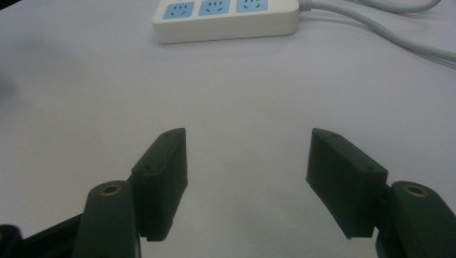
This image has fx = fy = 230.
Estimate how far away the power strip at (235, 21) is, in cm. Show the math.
Actual span ~ 16.1 cm
Edge pixels: (152, 21), (297, 21)
Span in pixels = 297 - 152 = 145 px
Distance from the camera = focal length * actual span / span in pixels = 230 * 16.1 / 145 = 25.5 cm
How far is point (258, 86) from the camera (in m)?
0.224
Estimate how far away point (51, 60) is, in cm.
29.1
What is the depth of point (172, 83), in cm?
24.1
